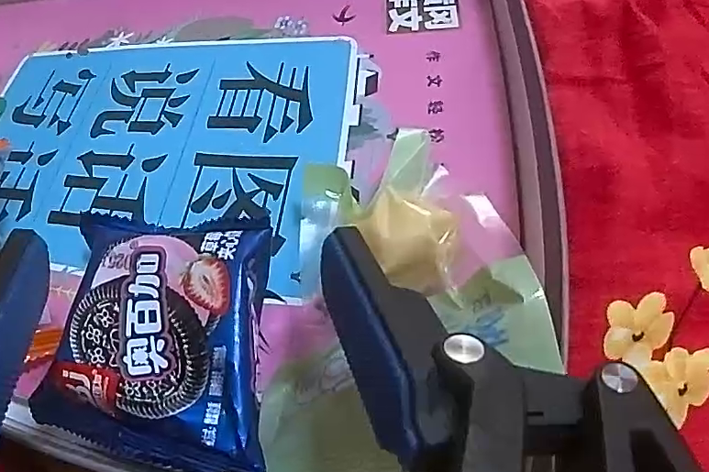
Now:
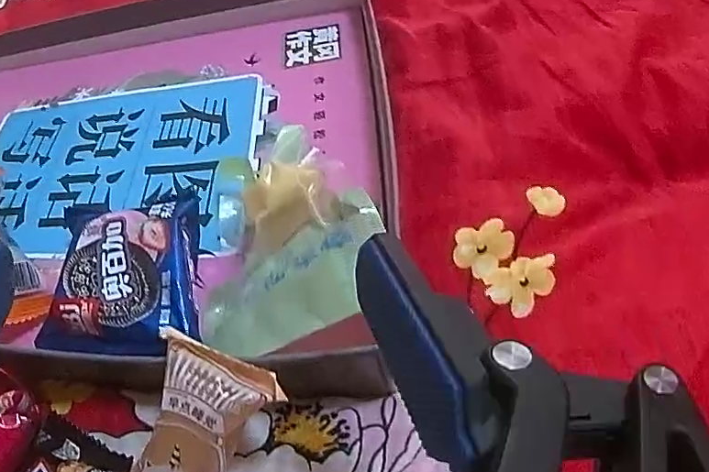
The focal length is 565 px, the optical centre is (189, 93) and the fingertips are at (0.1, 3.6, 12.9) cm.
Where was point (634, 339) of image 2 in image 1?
out of view
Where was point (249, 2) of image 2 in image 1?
out of view
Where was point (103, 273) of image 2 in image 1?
[127, 332]
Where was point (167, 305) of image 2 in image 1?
[217, 397]
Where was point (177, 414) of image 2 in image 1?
out of view
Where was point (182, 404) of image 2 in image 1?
out of view
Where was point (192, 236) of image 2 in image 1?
[259, 284]
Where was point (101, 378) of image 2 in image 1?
out of view
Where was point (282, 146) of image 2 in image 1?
[399, 161]
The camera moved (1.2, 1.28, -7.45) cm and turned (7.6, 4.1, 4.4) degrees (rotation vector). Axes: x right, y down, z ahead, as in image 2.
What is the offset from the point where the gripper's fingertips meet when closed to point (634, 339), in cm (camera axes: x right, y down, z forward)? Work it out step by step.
Match in image 1: out of view, so can't triangulate
Estimated depth ≈ 12.2 cm
Right of the camera ≈ 13.9 cm
Down from the camera ≈ 7.7 cm
Offset = (right, down, depth) - fingertips = (13.9, 7.7, 12.2) - (0.1, 3.6, 12.9) = (13.8, 4.1, -0.7) cm
If I closed now, would that point be between the fingertips? no
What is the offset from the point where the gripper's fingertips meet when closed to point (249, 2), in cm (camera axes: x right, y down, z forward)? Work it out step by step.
Match in image 1: out of view, so can't triangulate
Estimated depth ≈ 33.0 cm
Right of the camera = (x - centre x) × depth / focal length = (249 - 189) × 33.0 / 565 = 3.5 cm
Down from the camera = (y - centre y) × depth / focal length = (2 - 93) × 33.0 / 565 = -5.3 cm
Offset = (right, down, depth) - fingertips = (3.5, -5.3, 33.0) - (0.1, 3.6, 12.9) = (3.4, -8.9, 20.1) cm
If I closed now, would that point be between the fingertips? no
